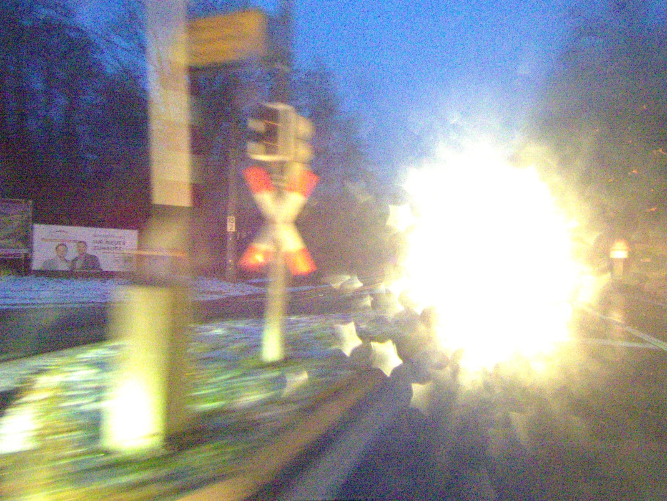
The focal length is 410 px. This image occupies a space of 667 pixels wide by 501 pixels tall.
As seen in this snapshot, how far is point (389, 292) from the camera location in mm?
17578

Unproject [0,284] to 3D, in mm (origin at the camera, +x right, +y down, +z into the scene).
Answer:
(-10115, 1004, 12613)

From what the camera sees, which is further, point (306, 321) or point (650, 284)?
point (650, 284)

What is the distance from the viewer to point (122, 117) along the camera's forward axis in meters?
2.80

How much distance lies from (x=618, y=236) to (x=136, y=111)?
3207 centimetres

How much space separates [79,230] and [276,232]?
14072 mm

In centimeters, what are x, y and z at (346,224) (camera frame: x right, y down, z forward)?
(16, -30, 505)

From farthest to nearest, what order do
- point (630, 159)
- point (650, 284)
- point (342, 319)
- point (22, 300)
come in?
point (630, 159), point (650, 284), point (22, 300), point (342, 319)

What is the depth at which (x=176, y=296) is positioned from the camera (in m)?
12.2

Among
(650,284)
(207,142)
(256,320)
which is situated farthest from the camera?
(650,284)

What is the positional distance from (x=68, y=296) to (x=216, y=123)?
1048 centimetres

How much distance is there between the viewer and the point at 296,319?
26.9 feet

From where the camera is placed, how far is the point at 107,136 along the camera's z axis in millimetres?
2744

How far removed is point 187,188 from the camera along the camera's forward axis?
117 inches

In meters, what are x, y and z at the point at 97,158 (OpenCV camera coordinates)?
(-12.75, -4.78, 22.46)

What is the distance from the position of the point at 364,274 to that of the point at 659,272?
19.3 meters

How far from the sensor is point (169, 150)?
289 cm

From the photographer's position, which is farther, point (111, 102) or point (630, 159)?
point (630, 159)

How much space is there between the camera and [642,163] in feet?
92.2

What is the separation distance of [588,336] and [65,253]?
1696 centimetres

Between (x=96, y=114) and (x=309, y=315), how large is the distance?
249 inches

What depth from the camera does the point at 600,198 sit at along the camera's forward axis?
108 feet
